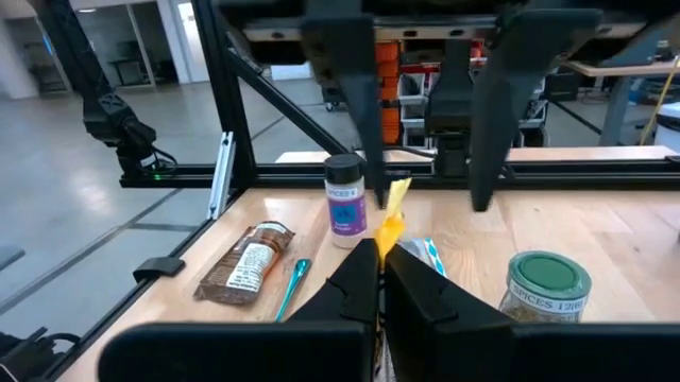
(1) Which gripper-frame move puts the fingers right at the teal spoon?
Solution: The end effector reaches the teal spoon with its fingertips after moving 2.2 in left, 6.5 in down and 10.0 in forward.
